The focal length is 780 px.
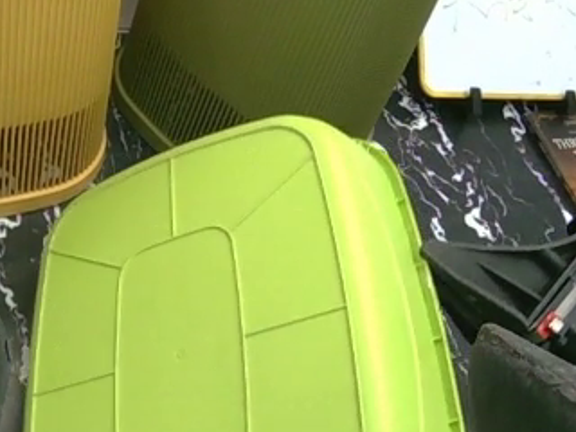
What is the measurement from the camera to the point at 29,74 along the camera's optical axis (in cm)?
53.7

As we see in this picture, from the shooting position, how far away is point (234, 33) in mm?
624

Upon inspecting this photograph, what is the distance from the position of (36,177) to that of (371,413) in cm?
38.7

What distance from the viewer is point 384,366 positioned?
37.9 cm

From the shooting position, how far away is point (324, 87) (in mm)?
648

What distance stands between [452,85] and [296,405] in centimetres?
60.1

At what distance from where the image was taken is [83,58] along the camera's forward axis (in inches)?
22.10

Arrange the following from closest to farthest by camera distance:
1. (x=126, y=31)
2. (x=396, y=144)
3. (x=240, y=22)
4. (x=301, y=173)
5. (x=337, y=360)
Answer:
(x=337, y=360) < (x=301, y=173) < (x=240, y=22) < (x=126, y=31) < (x=396, y=144)

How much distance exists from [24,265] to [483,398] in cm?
54.7

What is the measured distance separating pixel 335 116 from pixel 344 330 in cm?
32.7

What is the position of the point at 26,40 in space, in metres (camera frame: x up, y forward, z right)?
(0.117, 0.511, -0.175)

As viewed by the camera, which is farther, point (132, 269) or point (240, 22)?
point (240, 22)

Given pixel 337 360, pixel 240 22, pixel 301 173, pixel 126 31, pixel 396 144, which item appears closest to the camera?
pixel 337 360

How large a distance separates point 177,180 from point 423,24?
0.912ft

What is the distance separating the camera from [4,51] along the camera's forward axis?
51.1cm

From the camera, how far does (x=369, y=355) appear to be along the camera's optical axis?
1.247 ft

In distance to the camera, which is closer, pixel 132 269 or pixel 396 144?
pixel 132 269

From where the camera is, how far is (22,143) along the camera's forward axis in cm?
59.5

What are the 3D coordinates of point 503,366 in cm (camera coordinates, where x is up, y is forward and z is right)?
(-2.5, 13.3, 3.6)

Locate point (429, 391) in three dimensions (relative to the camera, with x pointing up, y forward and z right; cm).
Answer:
(-9.1, 40.5, 7.3)

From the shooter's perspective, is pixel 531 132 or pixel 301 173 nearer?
pixel 301 173

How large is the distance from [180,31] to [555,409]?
1.944 ft

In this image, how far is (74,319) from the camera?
1.635 feet
